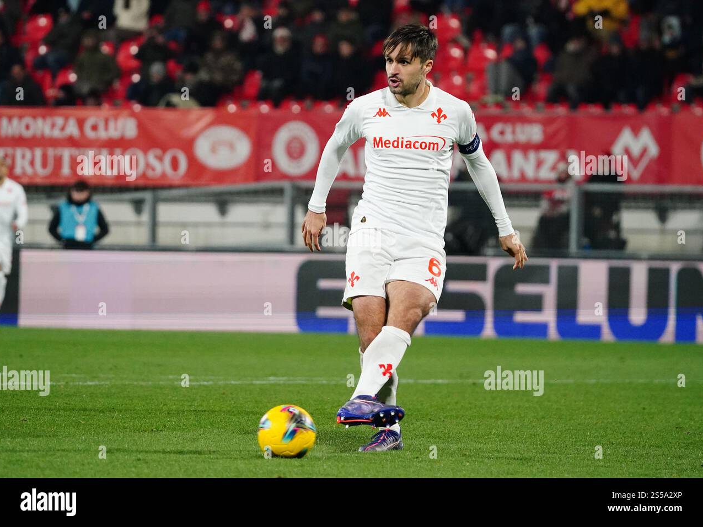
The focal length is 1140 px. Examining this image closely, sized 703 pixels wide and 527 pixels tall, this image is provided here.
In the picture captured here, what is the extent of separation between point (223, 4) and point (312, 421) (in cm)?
1532

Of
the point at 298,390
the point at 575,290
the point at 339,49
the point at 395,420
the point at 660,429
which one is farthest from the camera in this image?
the point at 339,49

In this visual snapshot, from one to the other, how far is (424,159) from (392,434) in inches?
58.4

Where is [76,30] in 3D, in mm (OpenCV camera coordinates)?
(-4658, -3944, 19280)

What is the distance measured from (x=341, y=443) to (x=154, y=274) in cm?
827

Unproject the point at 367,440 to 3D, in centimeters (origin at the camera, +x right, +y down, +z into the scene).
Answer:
(9, 101, 652)

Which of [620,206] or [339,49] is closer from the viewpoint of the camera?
[620,206]

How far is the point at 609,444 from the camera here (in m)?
6.61

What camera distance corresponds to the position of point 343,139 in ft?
20.2

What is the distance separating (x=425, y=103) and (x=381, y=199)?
0.56 metres

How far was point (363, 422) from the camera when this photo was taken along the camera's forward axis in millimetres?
5480

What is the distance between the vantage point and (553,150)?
15.8 m

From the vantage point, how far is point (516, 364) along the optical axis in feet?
36.9

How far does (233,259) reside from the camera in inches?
562

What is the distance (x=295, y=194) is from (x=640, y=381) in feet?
18.7

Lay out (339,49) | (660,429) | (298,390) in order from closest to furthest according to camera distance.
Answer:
1. (660,429)
2. (298,390)
3. (339,49)

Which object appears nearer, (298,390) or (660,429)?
(660,429)

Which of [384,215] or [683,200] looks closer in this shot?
[384,215]

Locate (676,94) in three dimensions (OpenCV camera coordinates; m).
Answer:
(5.18, -2.69, 18.14)

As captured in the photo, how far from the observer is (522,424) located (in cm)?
743

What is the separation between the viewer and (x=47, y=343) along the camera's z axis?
1228 cm

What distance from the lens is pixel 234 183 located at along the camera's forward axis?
15.8 m

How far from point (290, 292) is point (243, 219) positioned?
1.19 m
